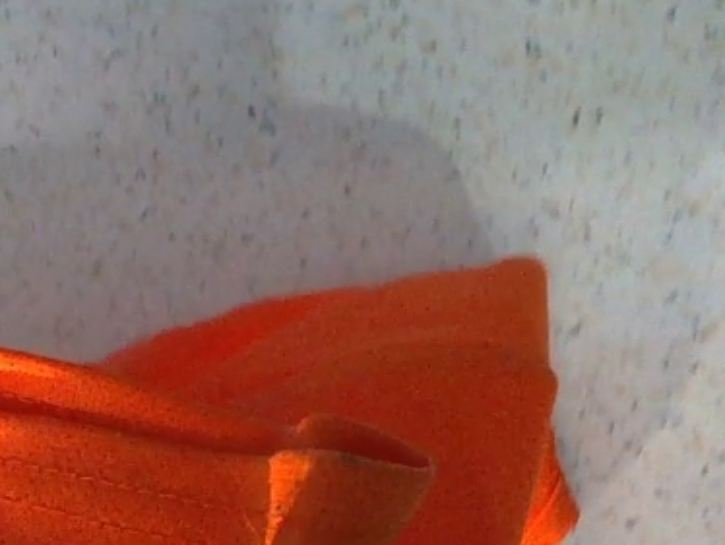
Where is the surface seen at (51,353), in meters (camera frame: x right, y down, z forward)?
(-0.101, 0.026, 0.236)

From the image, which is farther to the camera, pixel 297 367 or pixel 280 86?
pixel 280 86

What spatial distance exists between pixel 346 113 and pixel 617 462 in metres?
0.14

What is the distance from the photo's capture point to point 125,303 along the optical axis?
23.7 cm

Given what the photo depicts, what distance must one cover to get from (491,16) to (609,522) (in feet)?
0.52

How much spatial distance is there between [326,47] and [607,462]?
0.15m

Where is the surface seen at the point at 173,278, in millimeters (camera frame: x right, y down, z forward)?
(-60, 2, 238)

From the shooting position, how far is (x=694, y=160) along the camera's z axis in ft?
0.80

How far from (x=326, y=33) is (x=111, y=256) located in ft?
0.32

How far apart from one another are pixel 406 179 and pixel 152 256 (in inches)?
3.29

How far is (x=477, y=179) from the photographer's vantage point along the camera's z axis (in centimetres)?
24.2

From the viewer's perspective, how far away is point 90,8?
244 millimetres

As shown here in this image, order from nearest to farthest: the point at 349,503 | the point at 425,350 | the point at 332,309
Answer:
the point at 349,503
the point at 425,350
the point at 332,309

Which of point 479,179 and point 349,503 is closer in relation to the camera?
point 349,503

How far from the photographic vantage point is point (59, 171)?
240mm

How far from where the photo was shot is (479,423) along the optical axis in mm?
182

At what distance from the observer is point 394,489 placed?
9.1 centimetres

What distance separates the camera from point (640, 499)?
235 millimetres

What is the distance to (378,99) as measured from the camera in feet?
0.80

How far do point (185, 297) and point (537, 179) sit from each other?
115 millimetres

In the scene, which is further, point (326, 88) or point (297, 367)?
point (326, 88)

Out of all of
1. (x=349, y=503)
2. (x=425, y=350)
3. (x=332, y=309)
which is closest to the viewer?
(x=349, y=503)

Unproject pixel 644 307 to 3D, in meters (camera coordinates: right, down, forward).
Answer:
(0.085, 0.011, 0.240)
